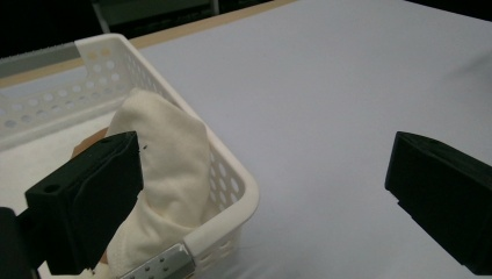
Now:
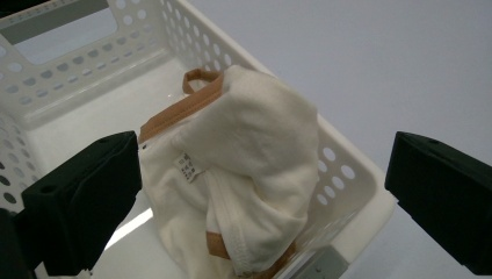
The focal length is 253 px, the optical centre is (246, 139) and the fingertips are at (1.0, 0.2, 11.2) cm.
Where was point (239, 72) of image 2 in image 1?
[135, 91]
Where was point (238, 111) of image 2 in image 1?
[129, 121]
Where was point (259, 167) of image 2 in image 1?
[143, 171]
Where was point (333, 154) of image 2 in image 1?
[224, 169]
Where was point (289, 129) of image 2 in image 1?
[167, 136]
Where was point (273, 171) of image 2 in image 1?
[155, 175]
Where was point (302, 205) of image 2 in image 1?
[184, 211]
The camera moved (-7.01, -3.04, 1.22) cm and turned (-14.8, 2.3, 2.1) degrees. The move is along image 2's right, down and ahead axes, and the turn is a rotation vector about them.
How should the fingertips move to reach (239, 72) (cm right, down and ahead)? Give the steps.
In image 1: (135, 91)
Lens distortion: small
With the camera's turn undone = (135, 91) rotated by (14.8, -2.3, -2.1) degrees = (109, 21)
Parallax in x = 109 - 239 = -130 px
Pixels from centre = 109 - 246 = -137 px
Depth = (focal length * move right - pixels from centre * move ahead) / parallax = (253 * (-7.01) - (-137) * 1.22) / (-130) = (-1773.53 - (-167.14)) / (-130) = -1606.39 / (-130) = 12.4 cm
Right of the camera = (x - centre x) * depth / focal length = (239 - 246) * 12.4 / 253 = -0.3 cm
Down from the camera = (y - centre y) * depth / focal length = (72 - 139) * 12.4 / 253 = -3.3 cm
Offset = (right, down, depth) - fingertips = (-0.3, -3.3, 12.4) - (1.0, 0.2, 11.2) = (-1.3, -3.5, 1.2) cm
Between the fingers? no
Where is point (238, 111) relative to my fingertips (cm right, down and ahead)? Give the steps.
In image 1: (129, 121)
Lens distortion: small
With the camera's turn undone = (129, 121) rotated by (14.8, -2.3, -2.1) degrees = (108, 56)
Parallax in x = 108 - 238 = -130 px
Pixels from centre = 108 - 246 = -138 px
Depth = (focal length * move right - pixels from centre * move ahead) / parallax = (253 * (-7.01) - (-138) * 1.22) / (-130) = (-1773.53 - (-168.36)) / (-130) = -1605.17 / (-130) = 12.3 cm
Right of the camera = (x - centre x) * depth / focal length = (238 - 246) * 12.3 / 253 = -0.4 cm
Down from the camera = (y - centre y) * depth / focal length = (111 - 139) * 12.3 / 253 = -1.4 cm
Offset = (right, down, depth) - fingertips = (-0.4, -1.4, 12.3) - (1.0, 0.2, 11.2) = (-1.4, -1.6, 1.1) cm
Between the fingers? no
